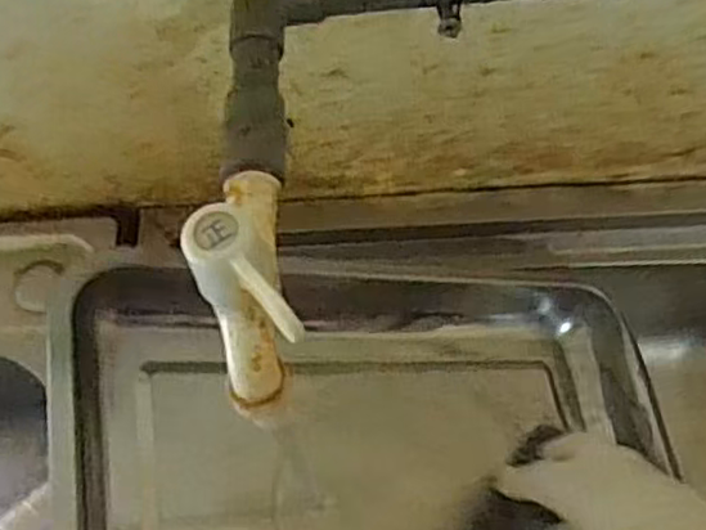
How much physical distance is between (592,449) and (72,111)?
0.368 m

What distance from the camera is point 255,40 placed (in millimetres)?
380

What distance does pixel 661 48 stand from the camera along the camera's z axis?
0.474 metres

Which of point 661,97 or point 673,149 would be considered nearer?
point 661,97

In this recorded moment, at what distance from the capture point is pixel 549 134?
557mm

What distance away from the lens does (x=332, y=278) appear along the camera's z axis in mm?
661

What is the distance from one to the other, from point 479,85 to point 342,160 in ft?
0.388

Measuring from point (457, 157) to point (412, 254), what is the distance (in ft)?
0.335

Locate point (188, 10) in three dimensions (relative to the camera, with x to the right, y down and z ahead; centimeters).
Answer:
(-8.1, -12.6, 42.4)

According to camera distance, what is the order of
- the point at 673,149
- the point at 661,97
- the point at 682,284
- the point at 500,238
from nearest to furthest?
the point at 661,97 → the point at 673,149 → the point at 500,238 → the point at 682,284

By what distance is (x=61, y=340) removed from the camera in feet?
1.370

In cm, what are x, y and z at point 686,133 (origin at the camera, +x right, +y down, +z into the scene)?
(22.1, -8.8, 56.0)

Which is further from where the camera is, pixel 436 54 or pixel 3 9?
pixel 436 54

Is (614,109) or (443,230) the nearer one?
(614,109)

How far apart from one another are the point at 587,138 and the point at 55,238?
382 mm

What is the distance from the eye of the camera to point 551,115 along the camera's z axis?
1.752 feet

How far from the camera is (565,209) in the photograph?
2.050 feet

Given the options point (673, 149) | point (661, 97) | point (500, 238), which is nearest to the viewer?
point (661, 97)

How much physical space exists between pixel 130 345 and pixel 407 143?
21.9 cm

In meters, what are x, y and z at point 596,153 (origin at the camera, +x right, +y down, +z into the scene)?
(0.167, -0.077, 0.582)

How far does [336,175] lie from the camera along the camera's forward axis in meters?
0.601

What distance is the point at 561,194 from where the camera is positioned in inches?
24.34

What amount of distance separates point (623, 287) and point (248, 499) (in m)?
0.466
